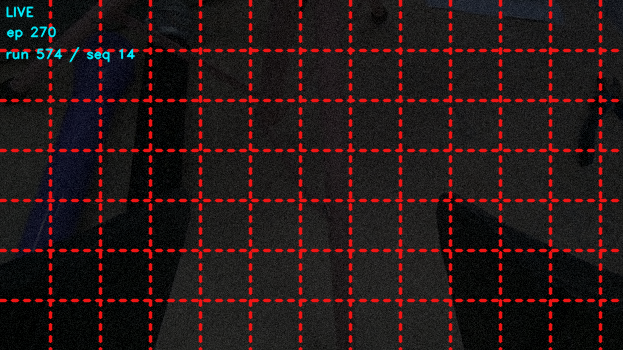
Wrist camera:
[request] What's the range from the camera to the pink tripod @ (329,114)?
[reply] I'd estimate 23.5 cm.
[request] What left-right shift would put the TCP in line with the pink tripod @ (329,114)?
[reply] From here, 0.5 cm to the right.
